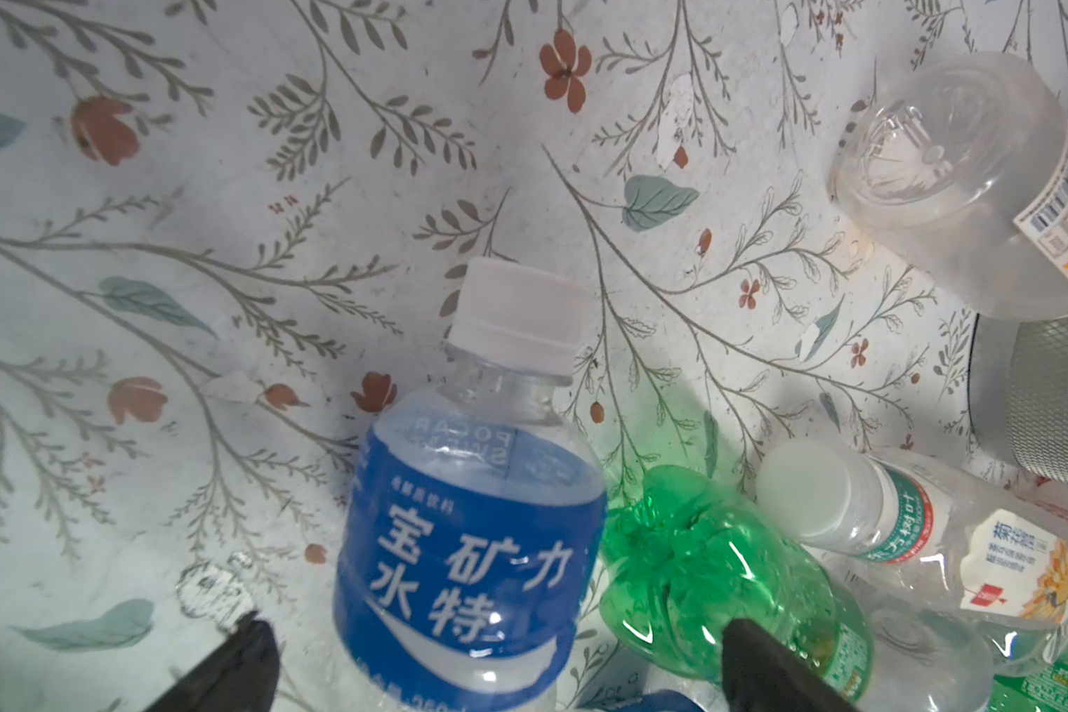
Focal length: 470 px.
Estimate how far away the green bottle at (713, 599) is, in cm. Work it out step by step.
Actual size ≈ 5.6 cm
Edges: (668, 671), (766, 518)
Apparent size = √((766 - 668)² + (671 - 518)²) = 182 px
Distance from the camera = focal length × actual size / apparent size = 470 × 5.6 / 182 = 14.5 cm
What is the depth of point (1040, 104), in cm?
14.8
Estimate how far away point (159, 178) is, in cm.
10.6
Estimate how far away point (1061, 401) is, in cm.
24.4
